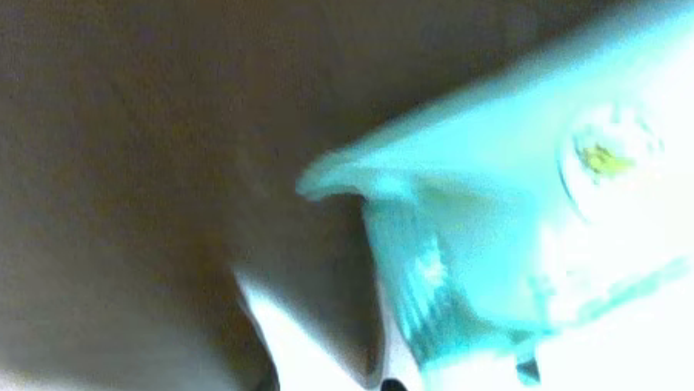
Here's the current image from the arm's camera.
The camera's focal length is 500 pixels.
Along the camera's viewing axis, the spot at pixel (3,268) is 6.8 cm out.
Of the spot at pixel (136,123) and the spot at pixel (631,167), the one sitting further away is the spot at pixel (631,167).
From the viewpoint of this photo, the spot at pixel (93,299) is 7.3 cm away.
